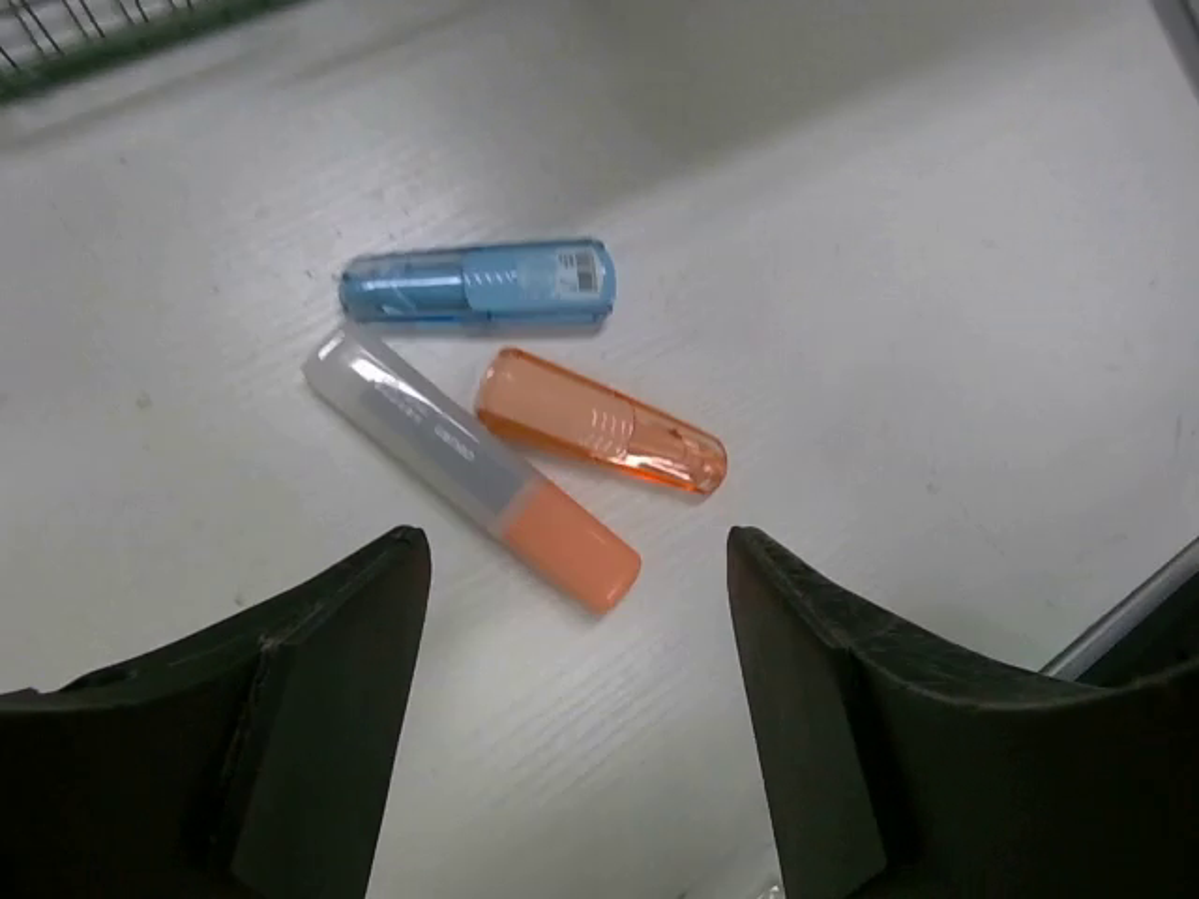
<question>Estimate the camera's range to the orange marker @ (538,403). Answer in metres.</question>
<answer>about 0.227 metres</answer>
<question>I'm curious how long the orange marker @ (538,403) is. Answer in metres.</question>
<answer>about 0.084 metres</answer>
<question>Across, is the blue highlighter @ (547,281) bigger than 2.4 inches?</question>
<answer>no</answer>
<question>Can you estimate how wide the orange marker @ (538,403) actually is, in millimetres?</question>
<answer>about 24 millimetres</answer>
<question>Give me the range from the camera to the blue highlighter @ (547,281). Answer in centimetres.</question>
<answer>about 23.0 centimetres</answer>
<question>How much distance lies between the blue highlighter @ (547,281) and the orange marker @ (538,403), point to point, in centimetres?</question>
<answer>about 3.9 centimetres</answer>
